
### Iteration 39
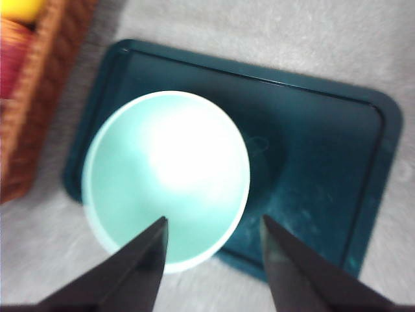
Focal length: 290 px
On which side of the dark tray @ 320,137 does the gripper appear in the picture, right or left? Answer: Left

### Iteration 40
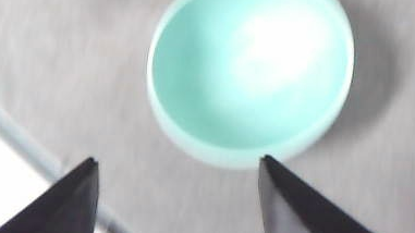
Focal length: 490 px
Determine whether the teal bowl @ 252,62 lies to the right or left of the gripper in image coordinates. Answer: Right
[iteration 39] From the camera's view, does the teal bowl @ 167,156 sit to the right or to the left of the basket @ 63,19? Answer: Right
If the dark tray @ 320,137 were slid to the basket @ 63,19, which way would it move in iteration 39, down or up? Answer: Up
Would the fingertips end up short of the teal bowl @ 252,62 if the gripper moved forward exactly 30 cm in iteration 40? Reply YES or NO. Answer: NO
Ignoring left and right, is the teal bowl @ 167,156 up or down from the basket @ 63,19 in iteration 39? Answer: Down
